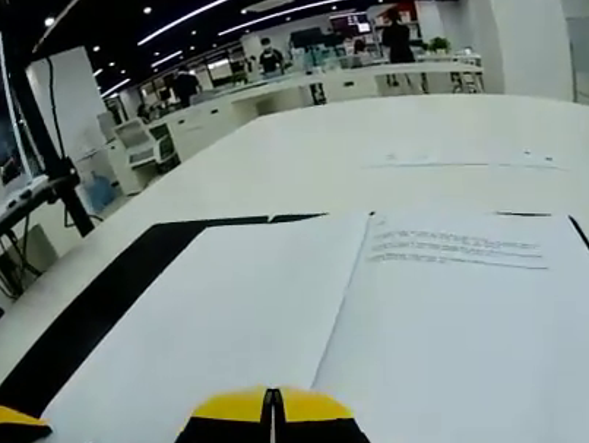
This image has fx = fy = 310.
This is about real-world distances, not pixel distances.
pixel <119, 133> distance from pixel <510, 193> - 3488 millimeters
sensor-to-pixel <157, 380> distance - 154 millimeters
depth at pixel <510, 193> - 253 millimeters
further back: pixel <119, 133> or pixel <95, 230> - pixel <119, 133>
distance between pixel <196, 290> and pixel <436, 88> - 4864 millimeters
